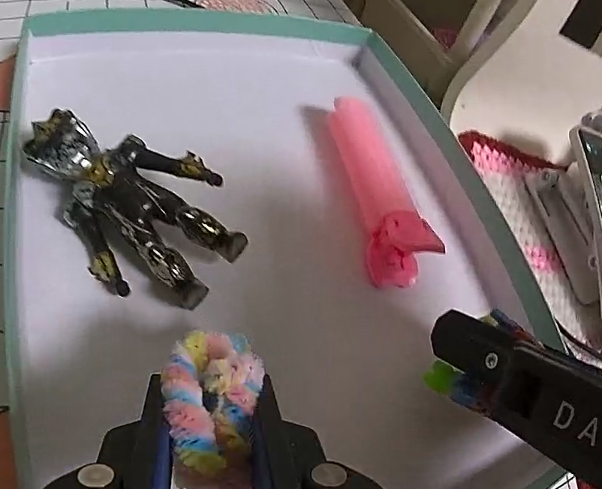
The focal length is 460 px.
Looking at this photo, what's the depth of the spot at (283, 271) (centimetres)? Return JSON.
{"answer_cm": 19.5}

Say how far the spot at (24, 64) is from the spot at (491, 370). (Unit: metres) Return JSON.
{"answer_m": 0.245}

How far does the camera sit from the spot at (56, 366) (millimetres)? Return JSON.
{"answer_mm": 138}

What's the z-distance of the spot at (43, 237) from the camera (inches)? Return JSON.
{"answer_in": 6.4}

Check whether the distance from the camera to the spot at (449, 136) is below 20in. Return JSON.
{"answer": true}

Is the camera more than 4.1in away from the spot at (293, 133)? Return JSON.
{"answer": true}

